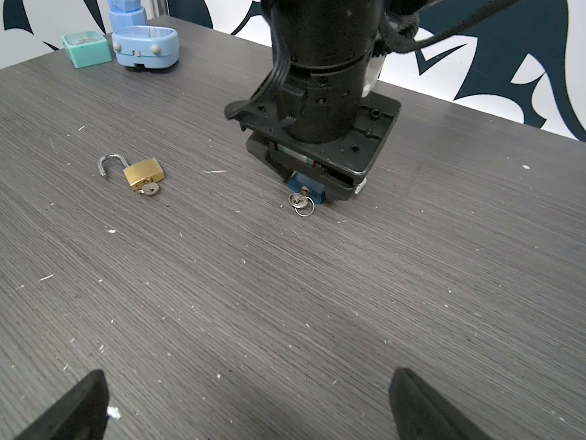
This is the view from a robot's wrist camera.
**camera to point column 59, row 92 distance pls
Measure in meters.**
0.375 meters from the camera.

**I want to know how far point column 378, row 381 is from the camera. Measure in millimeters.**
197 millimeters or so.

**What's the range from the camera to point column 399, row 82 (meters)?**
Maybe 0.531 meters.

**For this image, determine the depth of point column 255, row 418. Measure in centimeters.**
Maybe 17.2 centimeters.

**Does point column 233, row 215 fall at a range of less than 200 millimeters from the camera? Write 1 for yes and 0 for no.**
0

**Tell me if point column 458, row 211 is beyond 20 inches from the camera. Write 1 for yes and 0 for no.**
0

